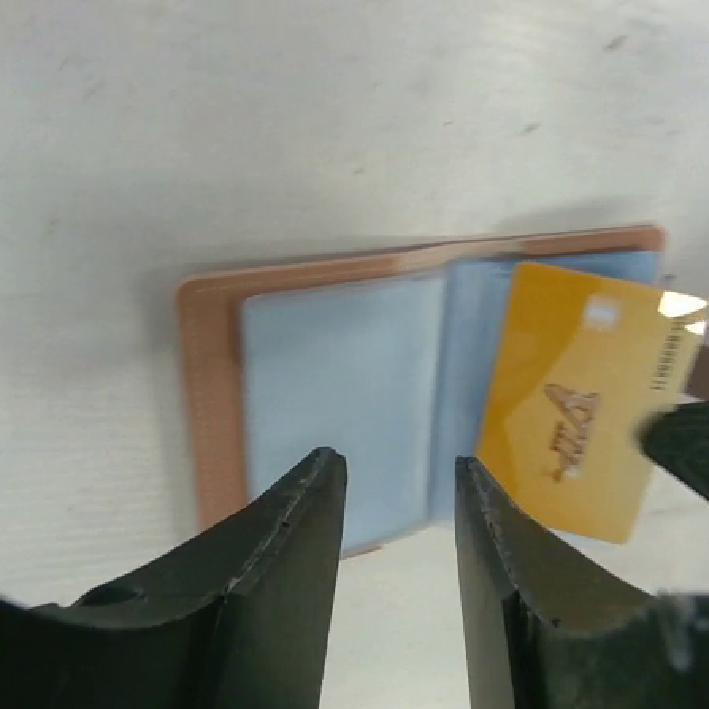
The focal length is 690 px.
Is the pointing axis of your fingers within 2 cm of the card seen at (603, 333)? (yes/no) no
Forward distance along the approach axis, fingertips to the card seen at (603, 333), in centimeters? 5.4 cm
